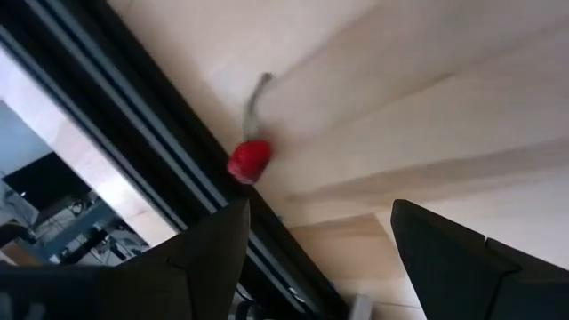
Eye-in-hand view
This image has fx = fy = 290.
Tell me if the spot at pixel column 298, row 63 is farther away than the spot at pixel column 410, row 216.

yes

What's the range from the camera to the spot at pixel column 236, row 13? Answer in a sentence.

The camera's distance to the spot at pixel column 236, row 13 comes out to 11.2 centimeters.

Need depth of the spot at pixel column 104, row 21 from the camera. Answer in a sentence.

The estimated depth of the spot at pixel column 104, row 21 from the camera is 13.2 centimeters.

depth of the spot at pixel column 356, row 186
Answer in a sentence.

Relative to the camera, the spot at pixel column 356, row 186 sits at a depth of 13.7 centimeters.

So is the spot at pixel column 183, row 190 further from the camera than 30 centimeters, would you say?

no

